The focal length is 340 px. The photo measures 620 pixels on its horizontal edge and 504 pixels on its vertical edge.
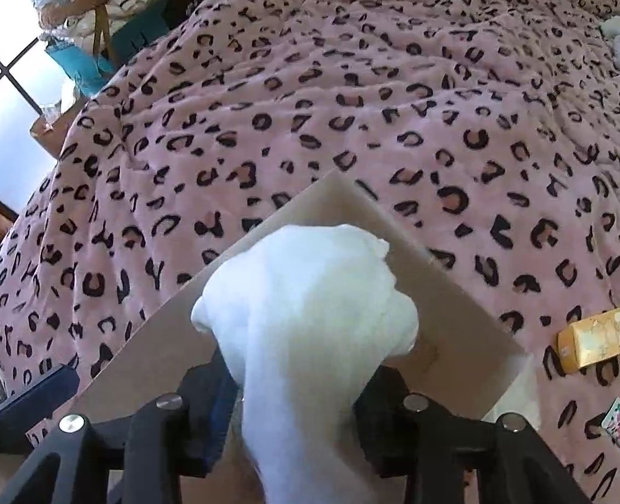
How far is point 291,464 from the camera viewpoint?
0.258ft

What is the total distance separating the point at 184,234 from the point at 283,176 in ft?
0.425

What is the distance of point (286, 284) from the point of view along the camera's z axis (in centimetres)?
8.9

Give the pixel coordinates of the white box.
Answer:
(451, 303)

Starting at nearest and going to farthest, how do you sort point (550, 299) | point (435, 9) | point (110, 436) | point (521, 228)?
point (110, 436)
point (550, 299)
point (521, 228)
point (435, 9)

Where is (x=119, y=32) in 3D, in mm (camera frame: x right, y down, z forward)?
(-542, -639, 700)

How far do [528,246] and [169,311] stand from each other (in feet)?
1.134

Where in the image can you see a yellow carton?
[597,336]

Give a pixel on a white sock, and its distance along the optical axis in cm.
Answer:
(314, 309), 8.5 cm

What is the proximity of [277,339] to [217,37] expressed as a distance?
2.028ft

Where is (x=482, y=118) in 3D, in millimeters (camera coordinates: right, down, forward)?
(221, -168, 362)

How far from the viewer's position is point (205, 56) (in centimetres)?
50.7

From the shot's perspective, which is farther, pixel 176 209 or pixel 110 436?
pixel 176 209

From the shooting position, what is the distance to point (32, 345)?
327mm

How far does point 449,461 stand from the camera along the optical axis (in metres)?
0.056

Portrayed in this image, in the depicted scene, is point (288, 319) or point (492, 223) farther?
point (492, 223)

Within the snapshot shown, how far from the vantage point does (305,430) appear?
0.080 meters

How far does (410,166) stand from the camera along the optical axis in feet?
1.177

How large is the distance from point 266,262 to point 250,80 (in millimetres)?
453

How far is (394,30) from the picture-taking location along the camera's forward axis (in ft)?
1.607
